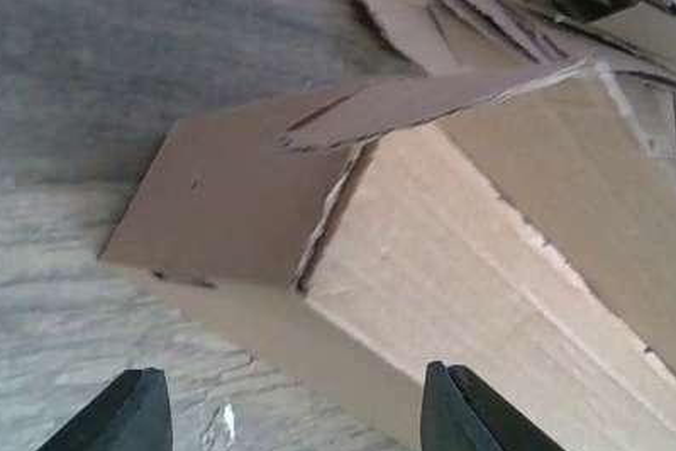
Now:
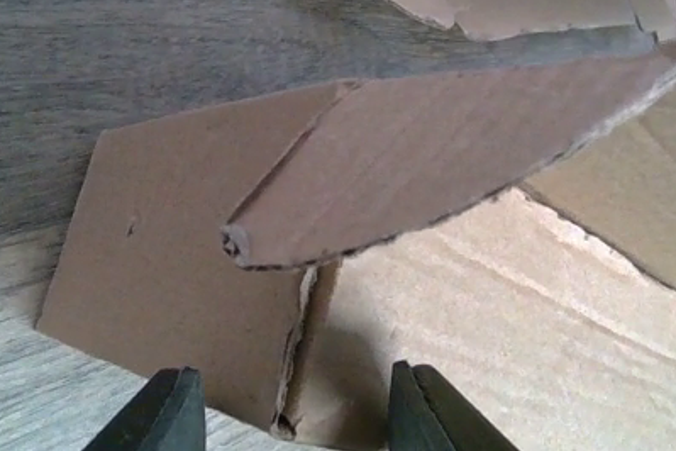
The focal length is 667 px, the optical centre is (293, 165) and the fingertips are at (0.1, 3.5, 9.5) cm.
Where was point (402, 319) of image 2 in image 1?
[392, 248]
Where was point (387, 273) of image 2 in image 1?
[385, 212]
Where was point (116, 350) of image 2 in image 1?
[169, 266]
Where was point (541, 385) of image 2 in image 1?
[491, 345]
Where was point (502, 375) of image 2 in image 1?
[461, 323]
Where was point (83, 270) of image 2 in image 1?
[149, 213]
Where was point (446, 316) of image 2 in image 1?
[425, 259]
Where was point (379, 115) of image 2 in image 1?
[395, 90]
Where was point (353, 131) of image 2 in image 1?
[378, 95]
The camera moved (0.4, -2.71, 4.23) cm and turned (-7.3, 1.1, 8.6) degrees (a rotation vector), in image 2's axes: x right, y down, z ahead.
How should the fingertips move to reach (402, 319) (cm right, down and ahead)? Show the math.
Same point in image 1: (392, 248)
Lens distortion: small
Corrected for the turn = (392, 248) rotated by (7.3, -1.1, -8.6) degrees = (383, 148)
Disparity in y = 148 − 319 = -171 px
Pixels from centre = 148 − 165 = -17 px
Depth = (focal length × move down − pixels from centre × move ahead) ÷ disparity = (667 × (-2.71) − (-17) × 4.23) ÷ (-171) = (-1807.57 − (-71.91)) ÷ (-171) = -1735.66 ÷ (-171) = 10.2 cm
Right of the camera = (x − centre x) × depth ÷ focal length = (402 − 293) × 10.2 ÷ 667 = 1.7 cm
Down from the camera = (y − centre y) × depth ÷ focal length = (319 − 165) × 10.2 ÷ 667 = 2.4 cm
From the fingertips = (right, down, depth) − fingertips = (1.7, 2.4, 10.2) − (0.1, 3.5, 9.5) = (1.6, -1.1, 0.7) cm
If I closed now, would that point be between the fingertips? maybe
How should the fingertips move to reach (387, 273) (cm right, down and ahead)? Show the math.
Same point in image 1: (385, 212)
Lens distortion: small
Corrected for the turn = (385, 212) rotated by (7.3, -1.1, -8.6) degrees = (372, 114)
Disparity in y = 114 − 273 = -159 px
Pixels from centre = 114 − 165 = -51 px
Depth = (focal length × move down − pixels from centre × move ahead) ÷ disparity = (667 × (-2.71) − (-51) × 4.23) ÷ (-159) = (-1807.57 − (-215.73)) ÷ (-159) = -1591.84 ÷ (-159) = 10.0 cm
Right of the camera = (x − centre x) × depth ÷ focal length = (387 − 293) × 10.0 ÷ 667 = 1.4 cm
Down from the camera = (y − centre y) × depth ÷ focal length = (273 − 165) × 10.0 ÷ 667 = 1.6 cm
From the fingertips = (right, down, depth) − fingertips = (1.4, 1.6, 10.0) − (0.1, 3.5, 9.5) = (1.3, -1.9, 0.5) cm
If I closed now, would that point be between the fingertips? maybe
